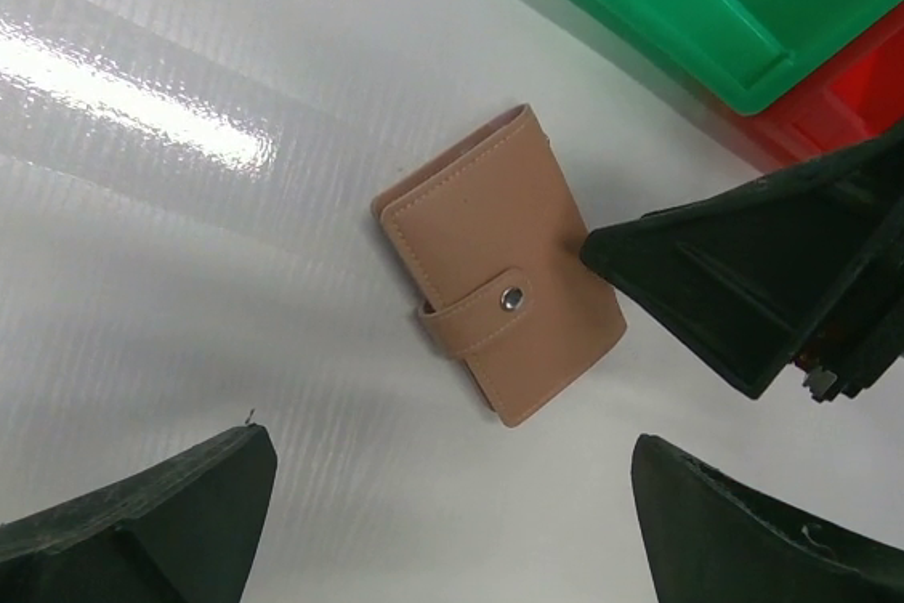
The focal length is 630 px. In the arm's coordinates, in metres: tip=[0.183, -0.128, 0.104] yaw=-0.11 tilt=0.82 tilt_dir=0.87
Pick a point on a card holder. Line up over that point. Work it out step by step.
Card holder: pixel (484, 226)
Spot straight below the gripper: (326, 364)
Error right in the picture ≈ 0.055 m
Error up in the picture ≈ 0.049 m
Picture right, in the arm's axes = (cos(yaw), sin(yaw)) = (cos(-0.11), sin(-0.11)) = (0.994, -0.110)
Picture up, in the arm's axes = (-sin(yaw), cos(yaw)) = (0.110, 0.994)
Move = error right × picture right + error up × picture up = 0.055 × (0.994, -0.110) + 0.049 × (0.110, 0.994) = (0.060, 0.043) m
New position = tip + move = (0.183, -0.128) + (0.060, 0.043) = (0.243, -0.085) m
Distance to move = √(0.060² + 0.043²) = 0.074 m
Lined up already (within 0.02 m)? 0.074 ≥ 0.02, so no
